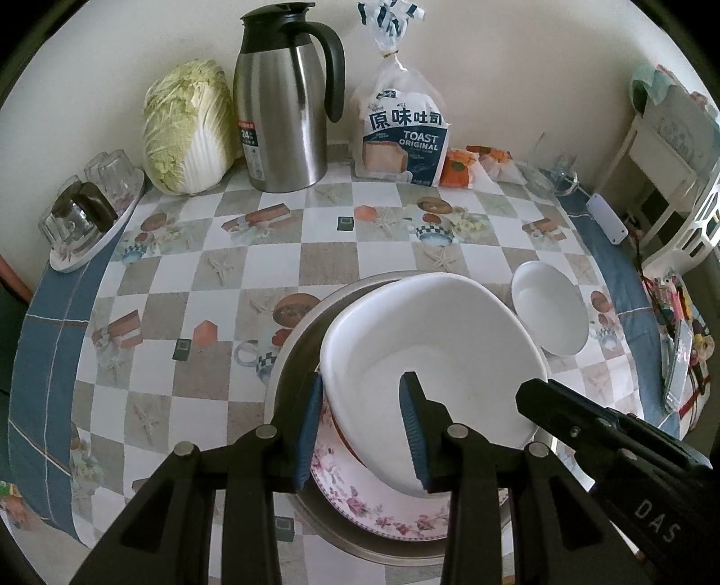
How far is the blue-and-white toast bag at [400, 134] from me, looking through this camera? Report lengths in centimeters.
30.9 centimeters
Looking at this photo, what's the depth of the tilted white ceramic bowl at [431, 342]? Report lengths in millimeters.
171 millimeters
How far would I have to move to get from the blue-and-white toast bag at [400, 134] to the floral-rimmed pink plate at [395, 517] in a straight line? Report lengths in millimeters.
410 millimeters
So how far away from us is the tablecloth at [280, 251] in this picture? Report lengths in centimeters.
31.2 centimeters
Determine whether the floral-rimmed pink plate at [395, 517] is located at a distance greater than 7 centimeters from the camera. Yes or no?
Yes
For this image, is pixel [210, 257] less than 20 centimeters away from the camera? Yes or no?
No
